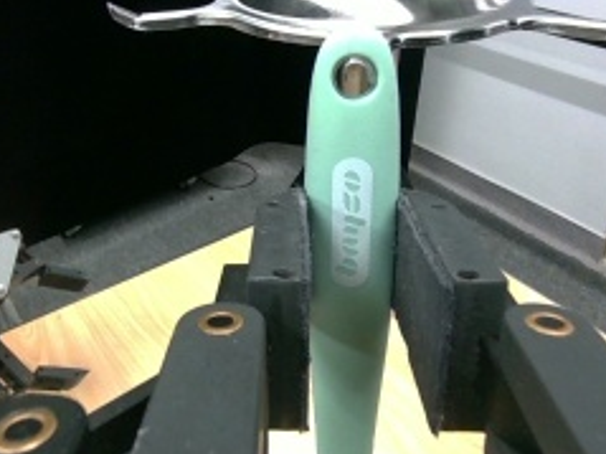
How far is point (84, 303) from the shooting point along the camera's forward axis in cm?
61.4

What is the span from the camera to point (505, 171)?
1703mm

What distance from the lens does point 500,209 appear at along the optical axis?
1.79 meters

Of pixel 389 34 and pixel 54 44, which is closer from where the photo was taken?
pixel 389 34

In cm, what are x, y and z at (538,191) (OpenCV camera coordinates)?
(70.4, -10.7, 163.9)

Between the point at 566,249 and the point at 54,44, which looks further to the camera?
the point at 566,249

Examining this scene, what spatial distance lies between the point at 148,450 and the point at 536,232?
1.82 metres

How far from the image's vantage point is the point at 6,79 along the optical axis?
124.5 centimetres

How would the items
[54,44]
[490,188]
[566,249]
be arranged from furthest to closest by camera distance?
[490,188] → [566,249] → [54,44]

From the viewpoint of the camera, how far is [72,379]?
0.52 meters

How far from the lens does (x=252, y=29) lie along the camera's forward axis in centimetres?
12.6

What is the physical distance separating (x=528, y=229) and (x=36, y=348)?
1.52 m

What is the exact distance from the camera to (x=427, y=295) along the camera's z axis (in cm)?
8.4

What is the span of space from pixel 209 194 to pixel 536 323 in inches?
70.62

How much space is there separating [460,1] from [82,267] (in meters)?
1.56

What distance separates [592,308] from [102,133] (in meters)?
1.38

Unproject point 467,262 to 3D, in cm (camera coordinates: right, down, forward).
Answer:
(2.3, 0.5, 7.8)

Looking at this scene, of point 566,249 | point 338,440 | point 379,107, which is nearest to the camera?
point 379,107

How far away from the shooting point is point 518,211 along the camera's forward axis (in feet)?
5.67

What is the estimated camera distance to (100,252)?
1.58m

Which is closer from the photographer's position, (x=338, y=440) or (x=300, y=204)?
(x=300, y=204)

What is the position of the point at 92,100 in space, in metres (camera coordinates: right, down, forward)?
(-0.543, -0.328, 1.406)
